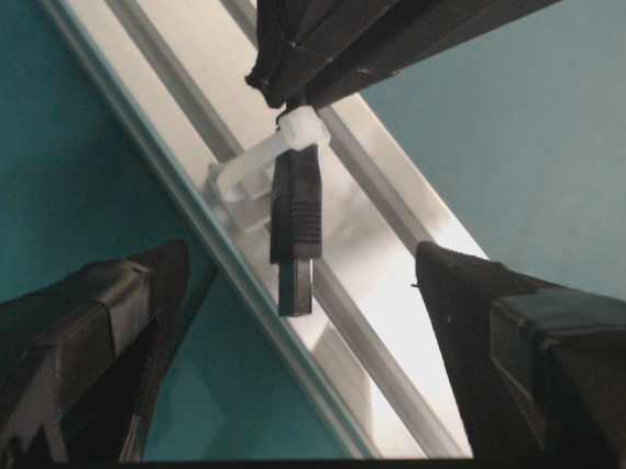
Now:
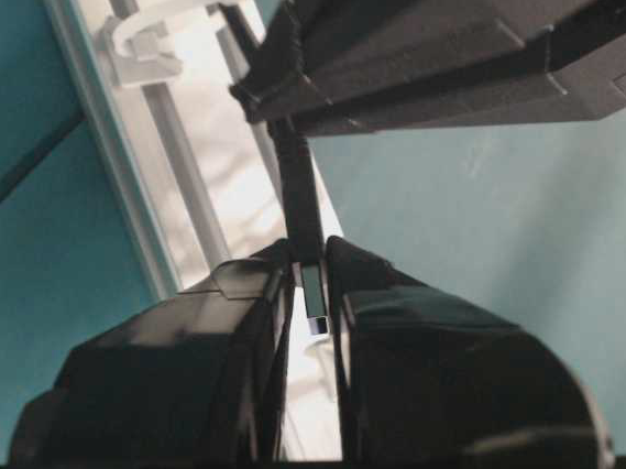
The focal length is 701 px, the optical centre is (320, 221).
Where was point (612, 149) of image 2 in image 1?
out of view
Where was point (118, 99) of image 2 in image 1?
[243, 248]
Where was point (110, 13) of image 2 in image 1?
[212, 161]
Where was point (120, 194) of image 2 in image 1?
[276, 344]
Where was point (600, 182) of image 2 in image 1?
out of view
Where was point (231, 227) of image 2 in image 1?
[405, 350]
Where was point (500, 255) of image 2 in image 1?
out of view
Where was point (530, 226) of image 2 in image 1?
out of view
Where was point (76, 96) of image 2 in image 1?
[205, 250]
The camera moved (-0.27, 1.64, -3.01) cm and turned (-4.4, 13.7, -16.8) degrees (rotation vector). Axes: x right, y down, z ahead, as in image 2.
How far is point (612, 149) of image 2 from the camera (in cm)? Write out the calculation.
Same point in image 1: out of view, so can't triangulate
Estimated depth ≈ 34.3 cm
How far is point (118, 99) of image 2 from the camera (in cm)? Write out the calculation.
Same point in image 1: (243, 248)
Lens distortion: small
Without the rotation = (243, 248) rotated by (4.4, -13.7, 16.8) degrees = (71, 144)
Parallax in x = 71 - 118 = -47 px
Pixels from centre = 71 - 320 = -249 px
Depth = (focal length * move right - pixels from centre * move ahead) / parallax = (701 * (-0.27) - (-249) * (-3.01)) / (-47) = (-189.27 - 749.49) / (-47) = -938.76 / (-47) = 20.0 cm
